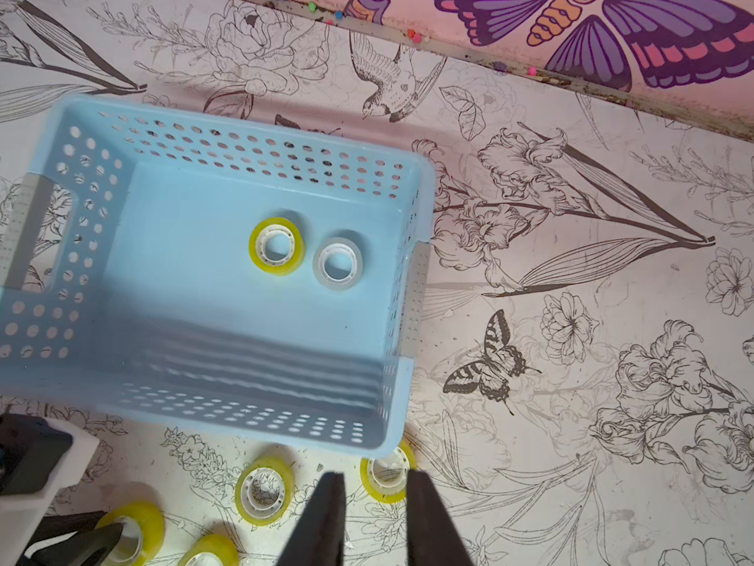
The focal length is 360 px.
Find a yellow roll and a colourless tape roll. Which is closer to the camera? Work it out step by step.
Yellow roll: pixel (258, 507), depth ≈ 29.4 cm
Colourless tape roll: pixel (339, 256), depth ≈ 34.4 cm
Comparison: 29.4 < 34.4
Closer to the camera: yellow roll
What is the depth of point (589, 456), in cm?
32.0
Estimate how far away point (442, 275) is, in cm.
34.8
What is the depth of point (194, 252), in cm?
34.1
